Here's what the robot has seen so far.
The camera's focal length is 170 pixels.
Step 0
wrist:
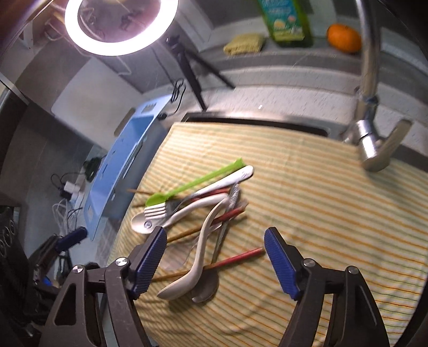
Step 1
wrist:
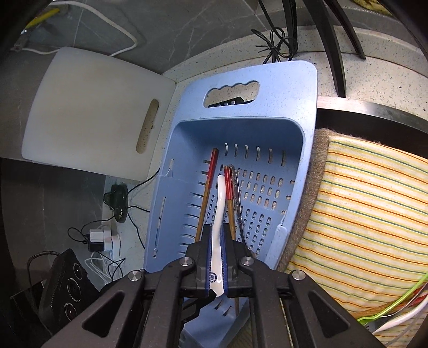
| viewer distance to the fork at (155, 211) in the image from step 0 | 26.1 cm |
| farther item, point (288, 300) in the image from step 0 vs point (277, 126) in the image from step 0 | point (277, 126) in the image from step 0 |
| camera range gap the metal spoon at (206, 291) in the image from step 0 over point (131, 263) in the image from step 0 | 10.6 cm |
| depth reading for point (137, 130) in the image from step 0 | 45.5 cm |
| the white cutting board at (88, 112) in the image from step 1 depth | 26.0 cm |
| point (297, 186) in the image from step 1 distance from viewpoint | 10.1 cm |
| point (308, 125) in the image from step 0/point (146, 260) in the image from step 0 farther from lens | point (308, 125) in the image from step 0 |
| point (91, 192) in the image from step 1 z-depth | 52.0 cm |
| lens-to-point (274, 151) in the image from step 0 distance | 21.7 cm |
